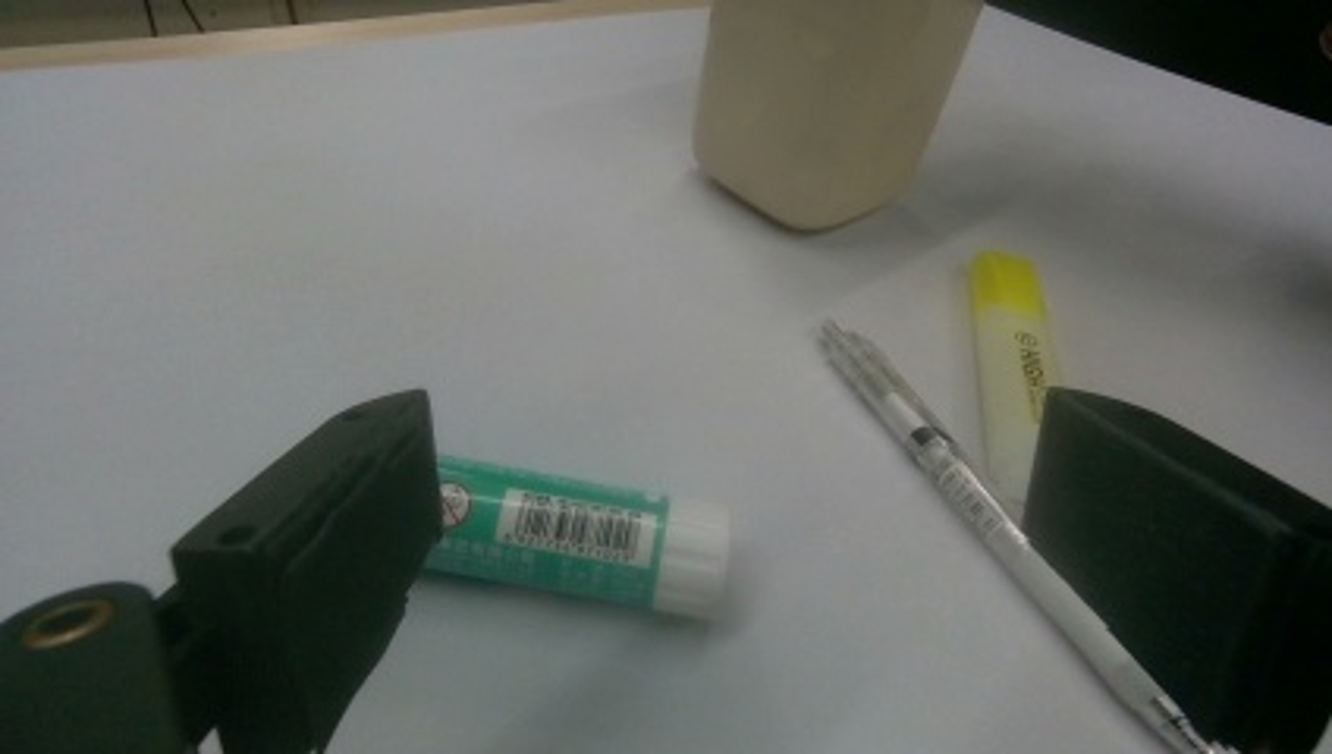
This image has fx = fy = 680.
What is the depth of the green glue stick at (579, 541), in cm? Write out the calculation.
True size ≈ 2.3 cm
Edges: (570, 594), (589, 485)
Size in the image = √((589 - 570)² + (594 - 485)²) = 111 px
Distance from the camera = focal length · true size / size in the image = 680 · 2.3 / 111 = 14.1 cm
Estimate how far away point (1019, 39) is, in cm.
52.5
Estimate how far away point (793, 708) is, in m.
0.146
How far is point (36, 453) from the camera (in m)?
0.171
